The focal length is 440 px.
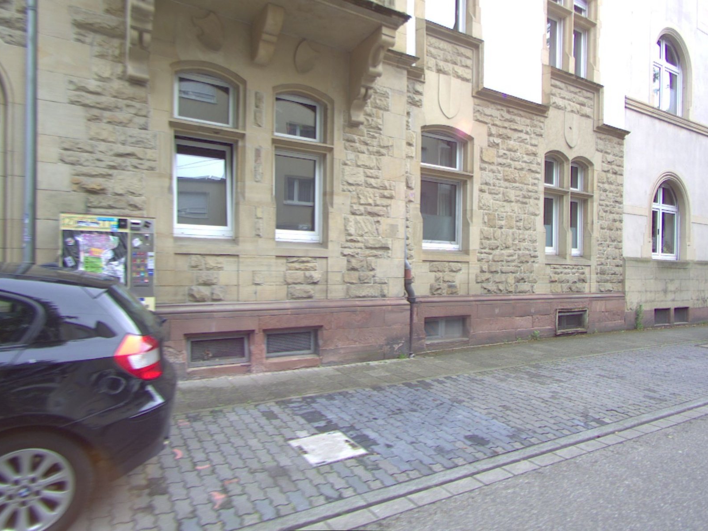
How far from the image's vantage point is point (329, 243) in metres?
6.26

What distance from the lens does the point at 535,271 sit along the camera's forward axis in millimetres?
9103

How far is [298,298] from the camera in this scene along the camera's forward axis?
237 inches

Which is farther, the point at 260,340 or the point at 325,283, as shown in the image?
the point at 325,283

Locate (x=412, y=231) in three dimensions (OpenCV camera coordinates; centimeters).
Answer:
(98, -55, 739)

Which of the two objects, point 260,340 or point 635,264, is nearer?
point 260,340

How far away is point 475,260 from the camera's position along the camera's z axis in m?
8.20

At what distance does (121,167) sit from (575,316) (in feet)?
30.5

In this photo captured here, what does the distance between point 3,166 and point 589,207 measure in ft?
34.8

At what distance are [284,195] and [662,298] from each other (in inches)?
398

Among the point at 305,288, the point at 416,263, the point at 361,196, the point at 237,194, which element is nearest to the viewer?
the point at 237,194

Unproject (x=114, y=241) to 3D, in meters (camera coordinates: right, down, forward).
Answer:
(-2.55, -0.25, 4.55)

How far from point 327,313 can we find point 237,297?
132 centimetres

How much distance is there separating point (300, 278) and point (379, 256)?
138 cm

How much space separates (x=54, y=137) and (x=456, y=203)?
6.30 meters

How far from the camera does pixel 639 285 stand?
1107cm

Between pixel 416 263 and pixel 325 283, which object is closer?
pixel 325 283

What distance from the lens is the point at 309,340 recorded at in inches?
243

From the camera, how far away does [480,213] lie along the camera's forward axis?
8207 millimetres

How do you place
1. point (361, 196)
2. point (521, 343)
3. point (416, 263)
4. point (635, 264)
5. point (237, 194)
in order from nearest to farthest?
point (237, 194) < point (361, 196) < point (416, 263) < point (521, 343) < point (635, 264)

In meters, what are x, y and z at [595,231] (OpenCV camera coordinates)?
(5.52, -0.74, 10.20)

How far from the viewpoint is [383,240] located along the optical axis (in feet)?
22.1

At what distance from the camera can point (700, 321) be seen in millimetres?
12244
